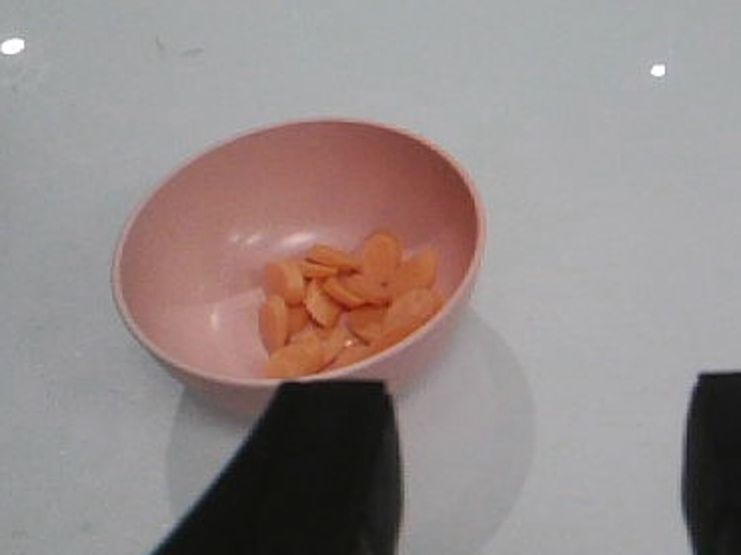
Along where the gripper points, the separation between its tips and the bowl located at (287, 187) is 0.288 m.
Aligning the TCP with the bowl located at (287, 187) requires a shift to the left.
